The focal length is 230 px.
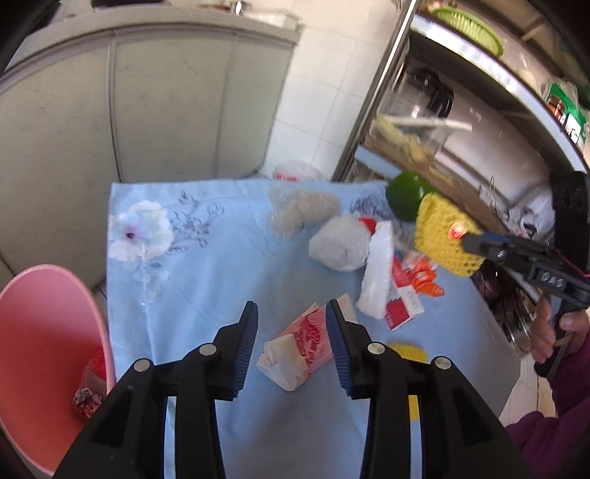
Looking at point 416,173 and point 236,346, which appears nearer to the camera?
point 236,346

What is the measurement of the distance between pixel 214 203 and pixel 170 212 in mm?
55

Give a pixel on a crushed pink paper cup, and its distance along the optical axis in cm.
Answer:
(299,346), 15.4 cm

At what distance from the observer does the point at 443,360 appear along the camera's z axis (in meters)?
0.063

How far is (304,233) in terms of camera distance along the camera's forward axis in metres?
0.278

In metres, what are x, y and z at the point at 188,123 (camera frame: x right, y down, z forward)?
(-0.314, -0.382, 0.556)

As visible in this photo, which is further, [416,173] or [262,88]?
[262,88]

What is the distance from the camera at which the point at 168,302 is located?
17.6 cm

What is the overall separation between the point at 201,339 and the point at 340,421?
0.136 meters

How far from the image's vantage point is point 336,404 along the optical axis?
0.522 ft

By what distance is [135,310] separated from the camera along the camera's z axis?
0.514 ft

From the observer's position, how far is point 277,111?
0.935 metres

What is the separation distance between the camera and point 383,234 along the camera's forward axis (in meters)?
0.224

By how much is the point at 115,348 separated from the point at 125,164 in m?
0.523

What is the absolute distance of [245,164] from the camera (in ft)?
3.290

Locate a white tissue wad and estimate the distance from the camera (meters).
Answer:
(339, 243), 0.218 meters

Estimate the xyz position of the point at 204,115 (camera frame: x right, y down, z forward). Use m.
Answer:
(-0.279, -0.429, 0.590)

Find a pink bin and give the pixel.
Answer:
[41, 343]

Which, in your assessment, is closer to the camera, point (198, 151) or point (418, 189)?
point (418, 189)

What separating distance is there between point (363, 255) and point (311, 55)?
949mm
